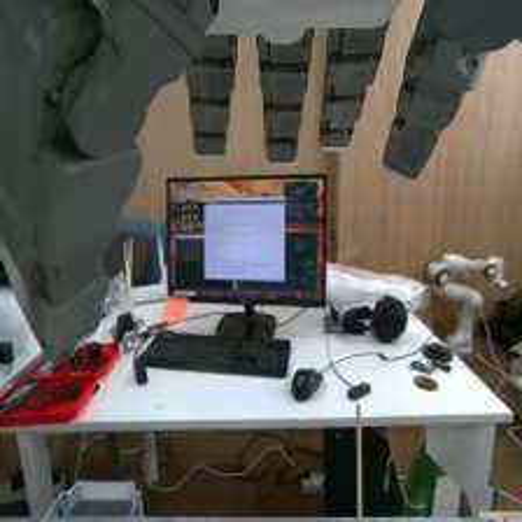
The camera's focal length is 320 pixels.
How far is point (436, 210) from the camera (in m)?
2.498
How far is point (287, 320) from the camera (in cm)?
115.2
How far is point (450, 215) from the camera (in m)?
2.518
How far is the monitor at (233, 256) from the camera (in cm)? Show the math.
True span ≈ 52.4 cm
Endpoints: (168, 256), (325, 256)
Span in the image = 325 - 168 = 157 px
Depth = focal length · true span / span in the image = 320 · 52.4 / 157 = 106.8 cm
